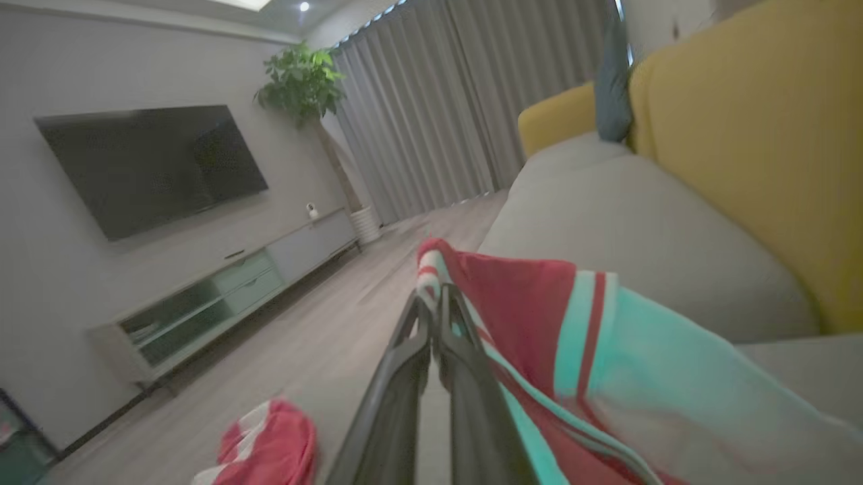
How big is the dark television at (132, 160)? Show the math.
Real size ≈ 119.3 cm
Opposite edges: (71, 181), (236, 125)
Size in the image = sqrt((236 - 71)^2 + (181 - 125)^2) = 174 px
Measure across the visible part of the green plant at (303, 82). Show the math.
Real size ≈ 77.6 cm
Opposite edges: (258, 101), (335, 70)
Size in the image = sqrt((335 - 258)^2 + (101 - 70)^2) = 83 px
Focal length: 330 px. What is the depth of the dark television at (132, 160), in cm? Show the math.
Distance = focal length * real size / size in the image = 330 * 119.3 / 174 = 226.3 cm
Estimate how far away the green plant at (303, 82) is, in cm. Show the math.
Distance = focal length * real size / size in the image = 330 * 77.6 / 83 = 308.5 cm
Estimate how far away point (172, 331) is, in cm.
182.7
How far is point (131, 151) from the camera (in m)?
1.958
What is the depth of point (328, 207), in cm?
351.3
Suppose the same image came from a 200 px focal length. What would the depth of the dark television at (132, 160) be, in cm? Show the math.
Distance = focal length * real size / size in the image = 200 * 119.3 / 174 = 137.1 cm
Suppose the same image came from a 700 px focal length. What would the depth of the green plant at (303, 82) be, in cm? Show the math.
Distance = focal length * real size / size in the image = 700 * 77.6 / 83 = 654.5 cm
